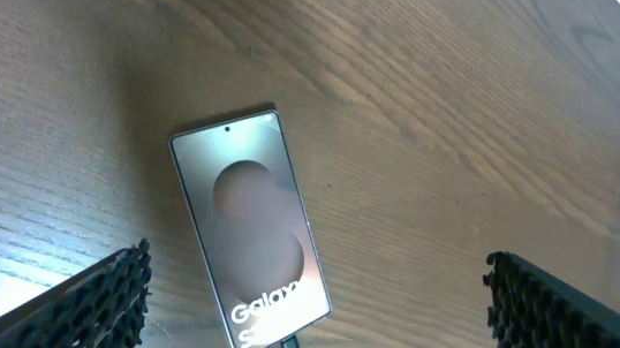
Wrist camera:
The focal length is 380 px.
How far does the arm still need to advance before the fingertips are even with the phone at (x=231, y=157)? 15.4 cm
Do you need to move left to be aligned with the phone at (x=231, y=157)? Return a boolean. true
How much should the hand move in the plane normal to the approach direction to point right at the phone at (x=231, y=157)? left: 6.6 cm; down: 5.1 cm
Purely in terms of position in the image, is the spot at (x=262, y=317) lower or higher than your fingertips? lower
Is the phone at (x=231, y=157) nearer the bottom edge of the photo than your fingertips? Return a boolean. false
